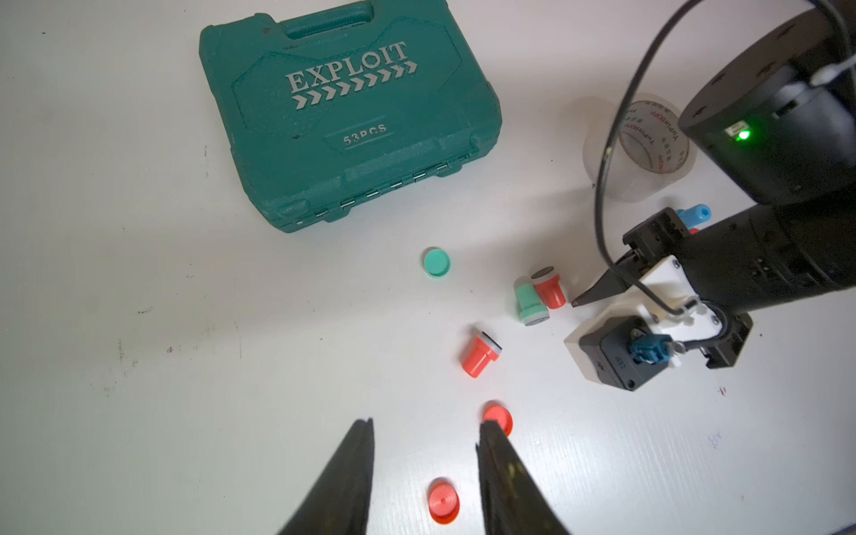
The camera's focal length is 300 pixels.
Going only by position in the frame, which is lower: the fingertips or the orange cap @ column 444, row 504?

the orange cap @ column 444, row 504

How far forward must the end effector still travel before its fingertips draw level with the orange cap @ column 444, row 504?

approximately 7.8 cm

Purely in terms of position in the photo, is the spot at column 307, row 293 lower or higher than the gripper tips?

higher

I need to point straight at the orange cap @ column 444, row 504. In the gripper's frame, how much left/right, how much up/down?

right 1.5 cm; down 19.3 cm

